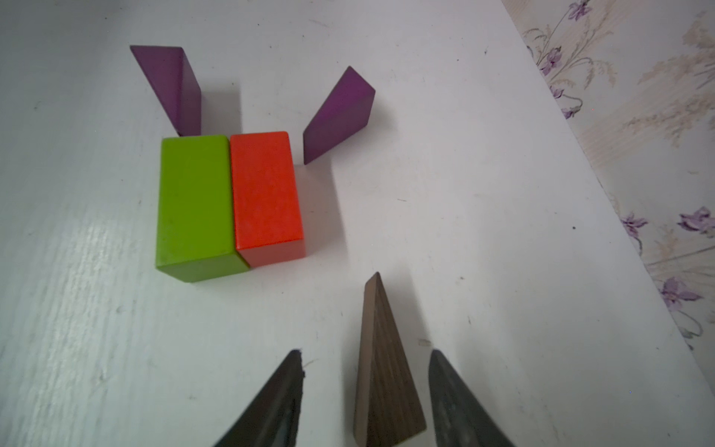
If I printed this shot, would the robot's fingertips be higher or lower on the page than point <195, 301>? lower
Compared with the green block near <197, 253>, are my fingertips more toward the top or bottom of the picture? bottom
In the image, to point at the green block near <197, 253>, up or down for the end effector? up
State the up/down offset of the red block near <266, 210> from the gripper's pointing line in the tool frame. up by 4.0 centimetres
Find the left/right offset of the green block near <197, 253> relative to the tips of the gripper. left by 6.9 centimetres
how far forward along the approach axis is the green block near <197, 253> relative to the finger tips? 2.5 centimetres
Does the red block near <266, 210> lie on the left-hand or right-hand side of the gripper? left
